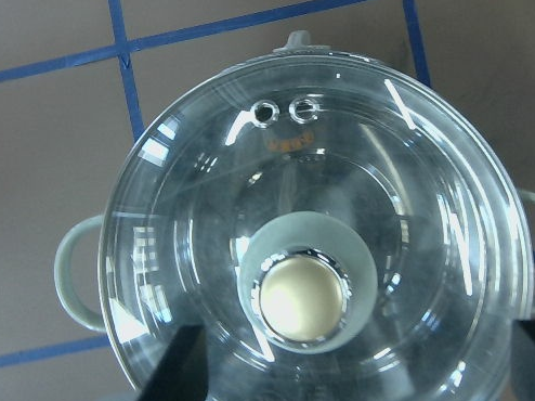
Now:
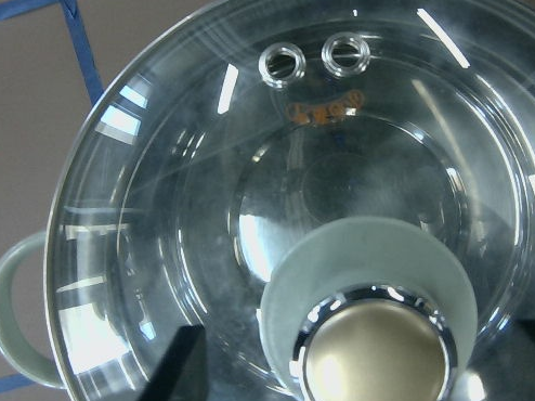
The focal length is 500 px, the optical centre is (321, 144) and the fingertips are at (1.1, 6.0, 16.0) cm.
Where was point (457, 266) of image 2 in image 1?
[367, 250]
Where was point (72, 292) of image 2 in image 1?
[116, 273]
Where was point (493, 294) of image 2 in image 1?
[425, 297]
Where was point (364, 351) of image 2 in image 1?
[296, 286]
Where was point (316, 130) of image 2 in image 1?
[299, 165]
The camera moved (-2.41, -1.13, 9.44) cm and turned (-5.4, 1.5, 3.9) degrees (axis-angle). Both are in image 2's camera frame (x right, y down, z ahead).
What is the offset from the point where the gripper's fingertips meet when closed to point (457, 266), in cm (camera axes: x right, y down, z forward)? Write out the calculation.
Same point in image 1: (367, 250)
Lens distortion: small
Corrected for the turn = (367, 250) rotated by (5.4, -1.5, -3.9) degrees = (359, 199)
Parallax in x = 359 - 457 = -98 px
Pixels from centre = 359 - 321 = 38 px
Depth = (focal length * move right - pixels from centre * move ahead) / parallax = (500 * (-2.41) - 38 * 9.44) / (-98) = (-1205 - 358.72) / (-98) = -1563.72 / (-98) = 16.0 cm
Right of the camera = (x - centre x) * depth / focal length = (457 - 321) * 16.0 / 500 = 4.4 cm
Down from the camera = (y - centre y) * depth / focal length = (266 - 144) * 16.0 / 500 = 3.9 cm
Offset = (right, down, depth) - fingertips = (4.4, 3.9, 16.0) - (1.1, 6.0, 16.0) = (3.3, -2.1, 0.0) cm
Between the fingers? no
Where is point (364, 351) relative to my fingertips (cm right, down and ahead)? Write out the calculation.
Same point in image 1: (296, 286)
Lens distortion: small
Corrected for the turn = (296, 286) rotated by (5.4, -1.5, -3.9) degrees = (291, 238)
Parallax in y = 238 - 351 = -113 px
Pixels from centre = 238 - 144 = 94 px
Depth = (focal length * move down - pixels from centre * move ahead) / parallax = (500 * (-1.13) - 94 * 9.44) / (-113) = (-565 - 887.36) / (-113) = -1452.36 / (-113) = 12.9 cm
Right of the camera = (x - centre x) * depth / focal length = (364 - 321) * 12.9 / 500 = 1.1 cm
Down from the camera = (y - centre y) * depth / focal length = (351 - 144) * 12.9 / 500 = 5.3 cm
Offset = (right, down, depth) - fingertips = (1.1, 5.3, 12.9) - (1.1, 6.0, 16.0) = (0.0, -0.7, -3.1) cm
Between the fingers? maybe
